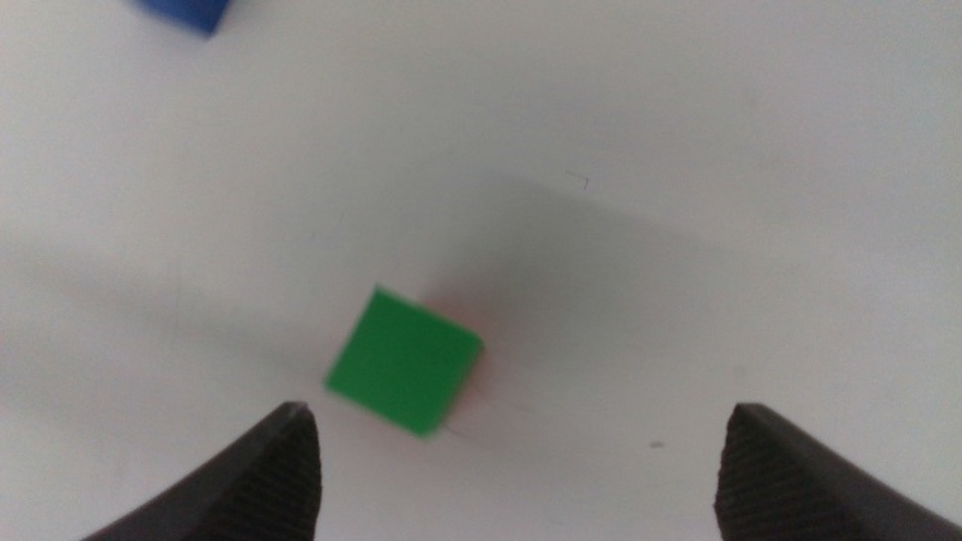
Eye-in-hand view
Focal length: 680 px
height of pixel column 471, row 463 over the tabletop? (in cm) ~0 centimetres
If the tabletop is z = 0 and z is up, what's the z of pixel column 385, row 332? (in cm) ~10 centimetres
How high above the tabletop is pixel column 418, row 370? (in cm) ~10 centimetres
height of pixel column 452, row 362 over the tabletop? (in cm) ~10 centimetres
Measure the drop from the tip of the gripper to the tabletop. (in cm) ~26 centimetres
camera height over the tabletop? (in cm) ~38 centimetres
